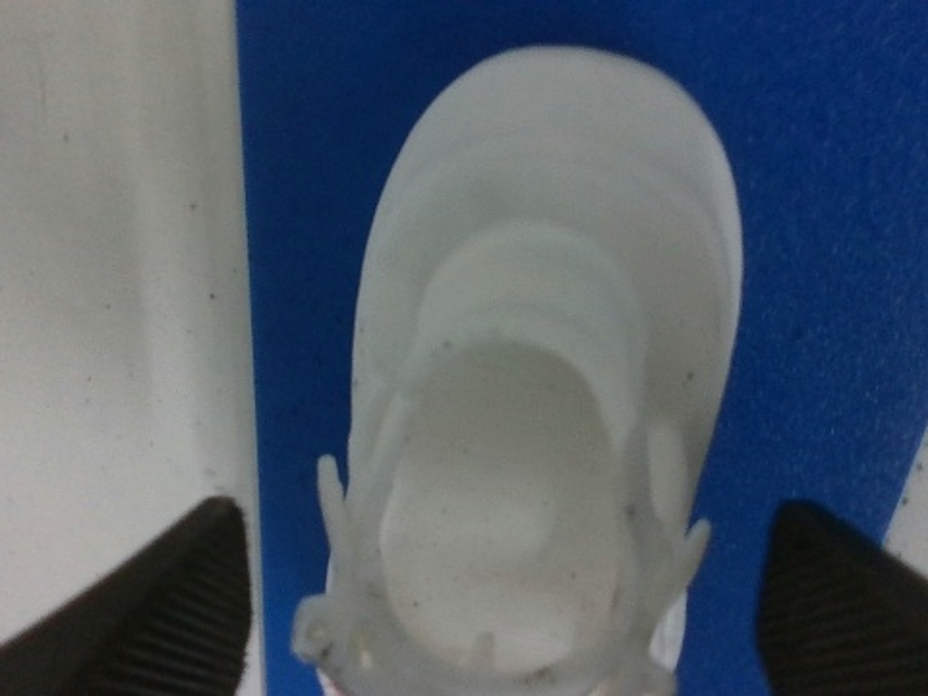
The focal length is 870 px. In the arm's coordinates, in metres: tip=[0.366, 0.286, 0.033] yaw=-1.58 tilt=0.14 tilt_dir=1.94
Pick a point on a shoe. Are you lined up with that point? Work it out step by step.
Shoe: pixel (534, 368)
Where the gripper would land: (502, 524)
Error right in the picture ≈ 0.004 m
Error up in the picture ≈ 0.026 m
Picture right, in the arm's axes = (cos(yaw), sin(yaw)) = (cos(-1.58), sin(-1.58)) = (-0.009, -1.000)
Picture up, in the arm's axes = (-sin(yaw), cos(yaw)) = (1.000, -0.009)
Move = error right * picture right + error up * picture up = 0.004 * (-0.009, -1.000) + 0.026 * (1.000, -0.009) = (0.026, -0.004) m
Target = tip + move = (0.366, 0.286) + (0.026, -0.004) = (0.392, 0.282) m
Distance to move = sqrt(0.026^2 + (-0.004)^2) = 0.026 m
Lined up (within 0.02 m)? 0.026 >= 0.02, so no
